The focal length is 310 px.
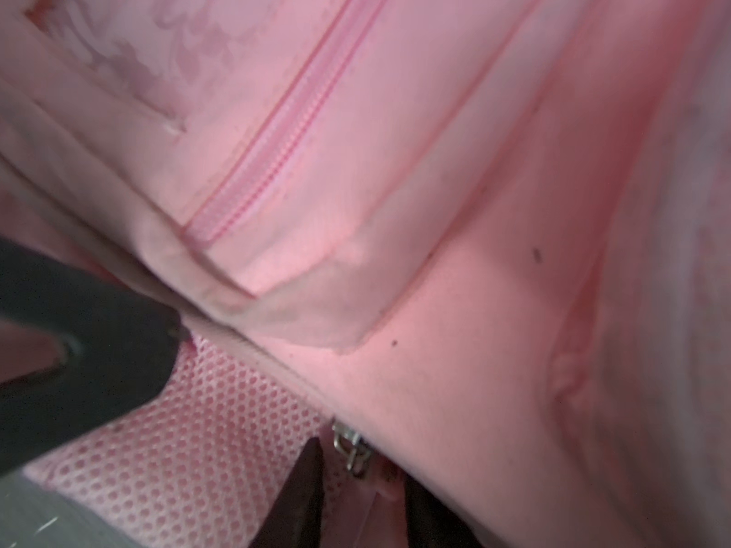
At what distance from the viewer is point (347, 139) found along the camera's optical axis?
6.8 centimetres

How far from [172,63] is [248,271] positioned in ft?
0.172

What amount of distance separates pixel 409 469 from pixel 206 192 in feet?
0.260

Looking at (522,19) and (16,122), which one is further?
(16,122)

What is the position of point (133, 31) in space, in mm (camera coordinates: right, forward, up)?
(-60, 80, 59)

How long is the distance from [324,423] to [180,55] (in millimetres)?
102

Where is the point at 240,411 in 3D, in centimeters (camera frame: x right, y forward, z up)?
(-3.9, 9.6, -4.0)

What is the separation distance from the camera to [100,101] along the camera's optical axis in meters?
0.082

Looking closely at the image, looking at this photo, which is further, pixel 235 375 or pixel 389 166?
pixel 235 375

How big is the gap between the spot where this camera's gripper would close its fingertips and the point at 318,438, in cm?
1.5

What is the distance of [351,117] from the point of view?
68 mm

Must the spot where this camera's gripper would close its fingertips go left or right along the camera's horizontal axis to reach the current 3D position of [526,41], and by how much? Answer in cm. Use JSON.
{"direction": "right", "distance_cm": 3.3}

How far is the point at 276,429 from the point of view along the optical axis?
0.096m

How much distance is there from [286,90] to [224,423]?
90 mm

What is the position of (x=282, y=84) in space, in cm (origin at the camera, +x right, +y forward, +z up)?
(-1.8, 6.7, 3.9)

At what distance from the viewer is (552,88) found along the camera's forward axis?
0.063m

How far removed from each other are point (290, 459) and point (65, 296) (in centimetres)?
6.9

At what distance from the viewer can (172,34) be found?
0.078 metres

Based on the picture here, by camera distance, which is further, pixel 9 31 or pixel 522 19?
pixel 9 31

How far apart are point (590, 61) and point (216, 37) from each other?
0.083 m

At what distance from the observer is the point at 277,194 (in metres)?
0.071

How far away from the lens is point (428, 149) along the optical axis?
0.064 meters

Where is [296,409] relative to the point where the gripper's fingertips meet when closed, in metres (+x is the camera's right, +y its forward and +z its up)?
(-0.021, 0.002, 0.011)

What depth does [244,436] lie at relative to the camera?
0.095 meters
